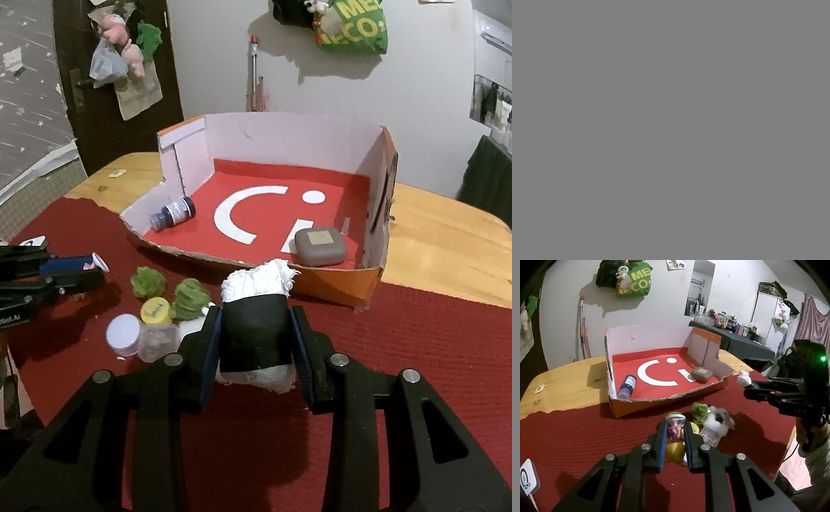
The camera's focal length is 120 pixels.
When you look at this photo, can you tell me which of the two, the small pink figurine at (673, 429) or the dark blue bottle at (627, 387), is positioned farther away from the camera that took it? dark blue bottle
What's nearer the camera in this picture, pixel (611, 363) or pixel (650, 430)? pixel (650, 430)
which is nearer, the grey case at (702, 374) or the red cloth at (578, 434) red cloth
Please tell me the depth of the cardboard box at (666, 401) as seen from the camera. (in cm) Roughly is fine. 20
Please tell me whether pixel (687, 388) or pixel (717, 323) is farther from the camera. pixel (717, 323)
